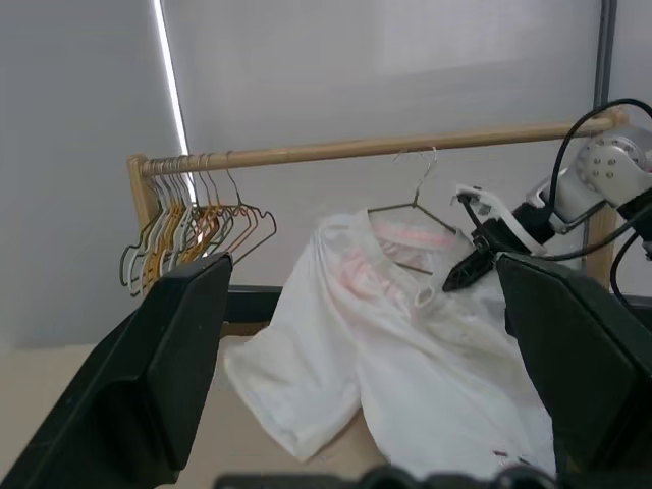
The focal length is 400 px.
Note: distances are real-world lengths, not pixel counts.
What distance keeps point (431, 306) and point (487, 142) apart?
10.55 inches

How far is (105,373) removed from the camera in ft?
0.20

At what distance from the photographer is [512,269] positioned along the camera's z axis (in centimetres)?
9.8

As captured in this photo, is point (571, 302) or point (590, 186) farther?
point (590, 186)

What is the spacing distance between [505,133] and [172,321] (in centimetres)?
58.8

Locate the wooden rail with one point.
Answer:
[336, 152]

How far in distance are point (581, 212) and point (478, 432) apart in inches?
9.70

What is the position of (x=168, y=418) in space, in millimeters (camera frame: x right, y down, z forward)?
(-26, 29, 67)

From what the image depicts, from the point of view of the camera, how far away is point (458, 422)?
0.42 meters

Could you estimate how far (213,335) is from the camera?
3.45 inches

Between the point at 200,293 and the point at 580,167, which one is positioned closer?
the point at 200,293

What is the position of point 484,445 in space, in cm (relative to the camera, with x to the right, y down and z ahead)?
(16.3, 20.2, 40.4)

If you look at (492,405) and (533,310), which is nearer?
(533,310)

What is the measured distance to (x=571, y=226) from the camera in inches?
15.92

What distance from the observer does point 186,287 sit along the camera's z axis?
0.08m

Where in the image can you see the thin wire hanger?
[417,195]

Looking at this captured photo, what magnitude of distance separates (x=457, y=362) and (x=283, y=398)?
0.707 ft

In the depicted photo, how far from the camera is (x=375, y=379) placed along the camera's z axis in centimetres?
46.4

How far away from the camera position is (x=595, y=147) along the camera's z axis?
0.36 meters
